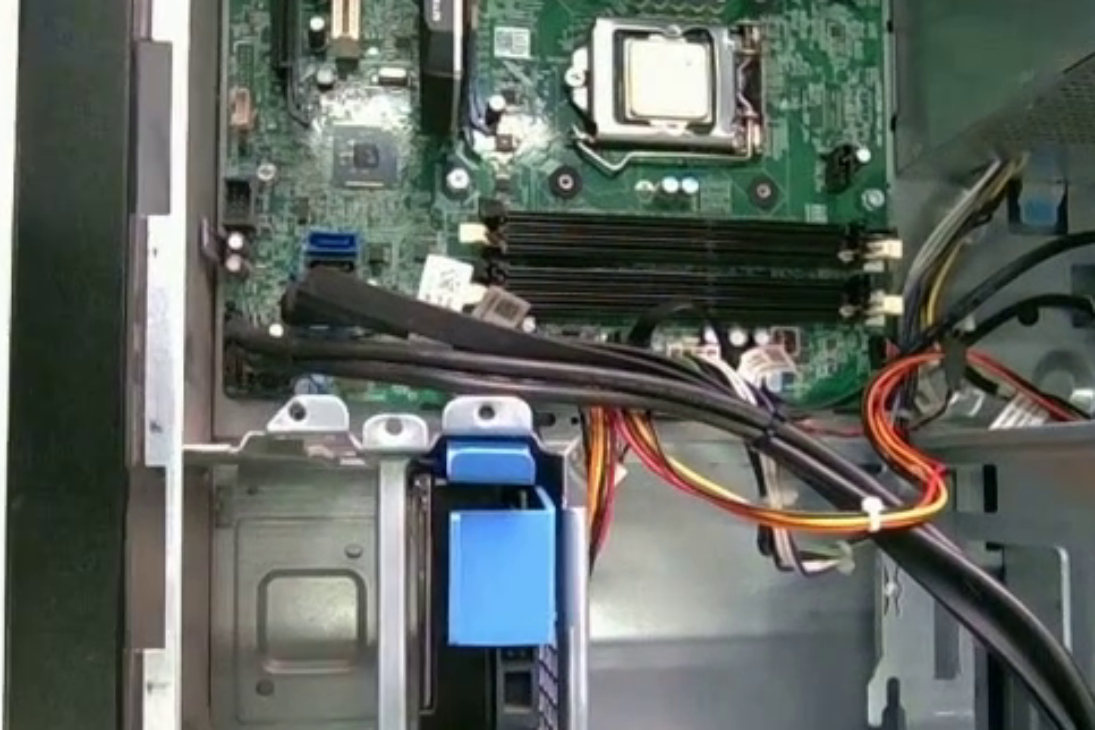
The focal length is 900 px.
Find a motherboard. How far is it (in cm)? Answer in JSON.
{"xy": [567, 112], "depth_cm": 32.5}
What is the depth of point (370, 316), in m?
0.25
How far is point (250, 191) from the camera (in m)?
0.30
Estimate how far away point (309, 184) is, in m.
0.31
